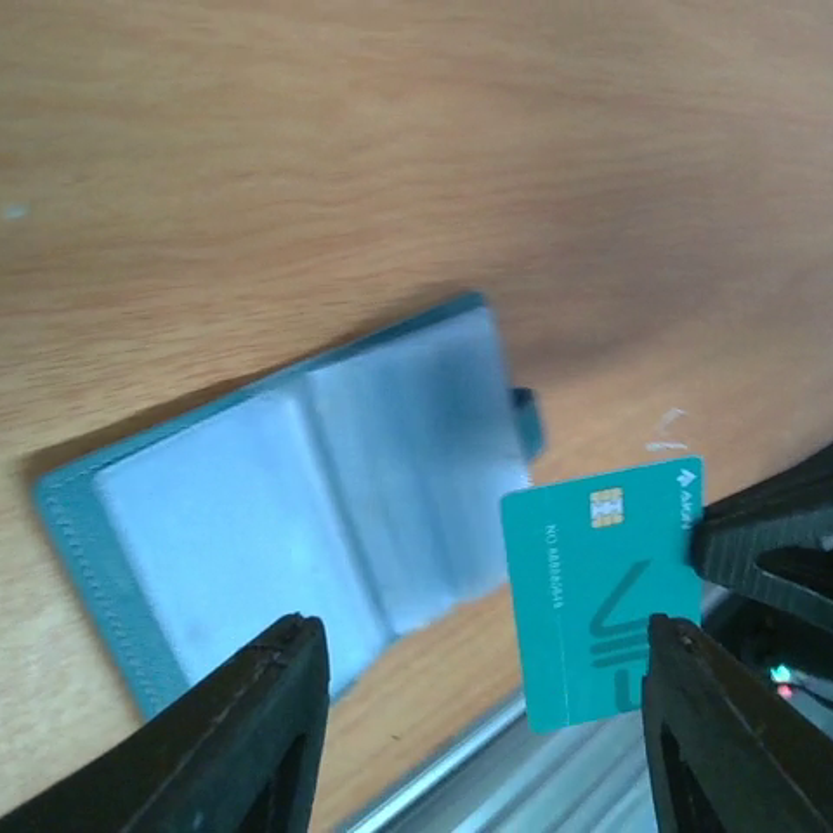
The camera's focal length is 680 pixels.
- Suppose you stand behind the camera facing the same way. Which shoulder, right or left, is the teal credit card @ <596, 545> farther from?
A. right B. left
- B
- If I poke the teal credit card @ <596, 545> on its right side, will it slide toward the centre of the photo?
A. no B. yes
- B
